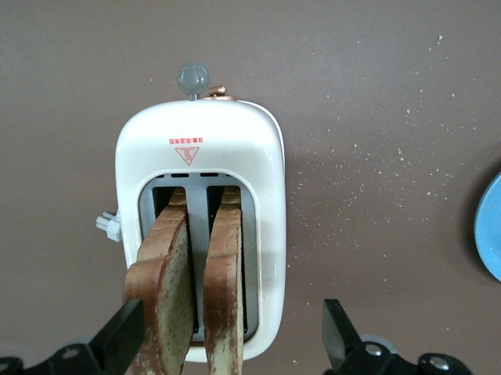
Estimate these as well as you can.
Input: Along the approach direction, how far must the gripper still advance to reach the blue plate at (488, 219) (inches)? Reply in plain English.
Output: The approach-axis offset between the TCP and the blue plate at (488, 219) is 8.0 inches.
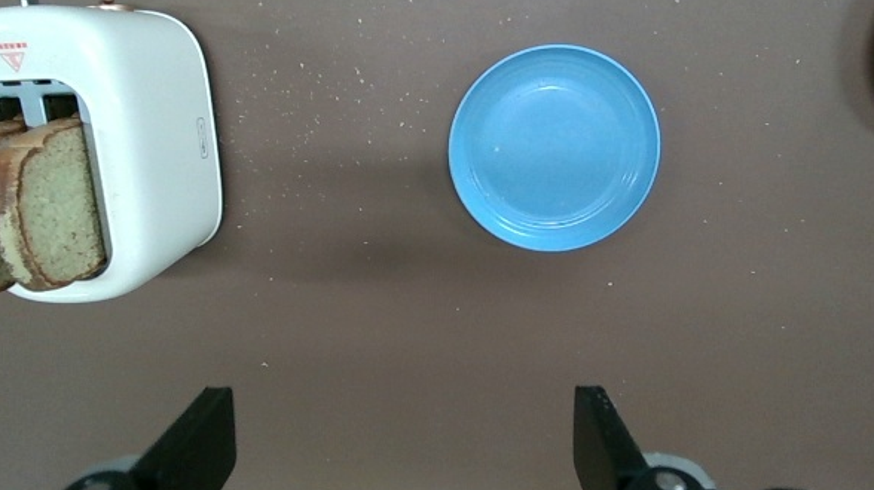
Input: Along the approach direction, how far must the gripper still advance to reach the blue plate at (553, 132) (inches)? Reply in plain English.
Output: The approach-axis offset between the TCP and the blue plate at (553, 132) is 15.7 inches.
